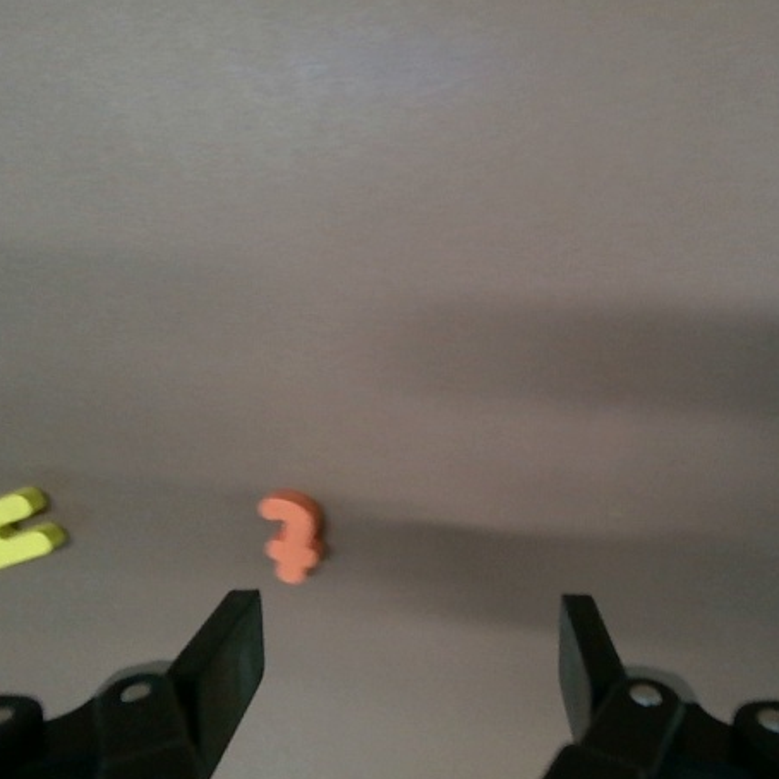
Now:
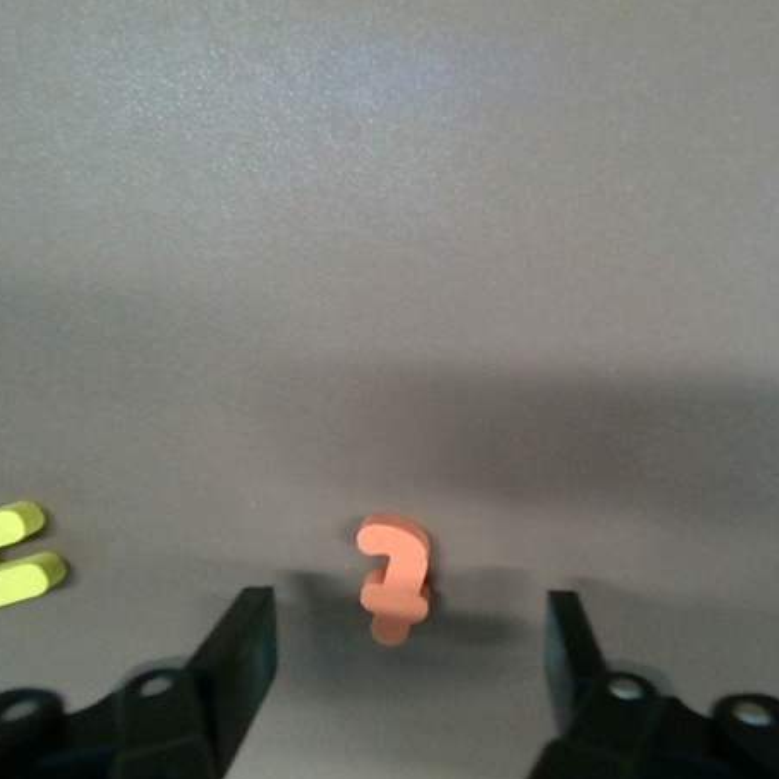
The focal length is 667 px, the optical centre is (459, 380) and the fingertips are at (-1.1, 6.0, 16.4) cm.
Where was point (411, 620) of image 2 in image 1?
[305, 565]
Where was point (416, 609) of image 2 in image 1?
[308, 558]
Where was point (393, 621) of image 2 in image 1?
[292, 567]
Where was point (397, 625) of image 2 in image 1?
[294, 569]
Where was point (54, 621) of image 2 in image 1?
[60, 572]
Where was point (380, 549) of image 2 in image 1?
[276, 516]
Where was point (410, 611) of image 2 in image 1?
[304, 559]
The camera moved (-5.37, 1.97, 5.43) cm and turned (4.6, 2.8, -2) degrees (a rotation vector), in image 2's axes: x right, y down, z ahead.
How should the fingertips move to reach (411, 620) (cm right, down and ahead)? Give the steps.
Match in image 1: (305, 565)
Lens distortion: small
Corrected for the turn = (305, 565) rotated by (-4.6, -2.8, 2) degrees = (258, 621)
Parallax in x = 258 - 411 = -153 px
Pixels from centre = 258 - 459 = -201 px
Depth = (focal length × move right - pixels from centre × move ahead) / parallax = (667 × (-5.37) - (-201) × 5.43) / (-153) = (-3581.79 - (-1091.43)) / (-153) = -2490.36 / (-153) = 16.3 cm
Right of the camera = (x - centre x) × depth / focal length = (411 - 459) × 16.3 / 667 = -1.2 cm
Down from the camera = (y - centre y) × depth / focal length = (620 - 380) × 16.3 / 667 = 5.9 cm
From the fingertips = (right, down, depth) - fingertips = (-1.2, 5.9, 16.3) - (-1.1, 6.0, 16.4) = (-0.1, -0.1, -0.1) cm
If I closed now, would that point be between the fingertips? yes
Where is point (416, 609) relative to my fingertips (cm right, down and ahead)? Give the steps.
Match in image 1: (308, 558)
Lens distortion: small
Corrected for the turn = (308, 558) rotated by (-4.6, -2.8, 2) degrees = (262, 613)
Parallax in x = 262 - 416 = -154 px
Pixels from centre = 262 - 459 = -197 px
Depth = (focal length × move right - pixels from centre × move ahead) / parallax = (667 × (-5.37) - (-197) × 5.43) / (-154) = (-3581.79 - (-1069.71)) / (-154) = -2512.08 / (-154) = 16.3 cm
Right of the camera = (x - centre x) × depth / focal length = (416 - 459) × 16.3 / 667 = -1.1 cm
Down from the camera = (y - centre y) × depth / focal length = (609 - 380) × 16.3 / 667 = 5.6 cm
From the fingertips = (right, down, depth) - fingertips = (-1.1, 5.6, 16.3) - (-1.1, 6.0, 16.4) = (0.0, -0.4, -0.1) cm
If I closed now, would that point be between the fingertips? yes
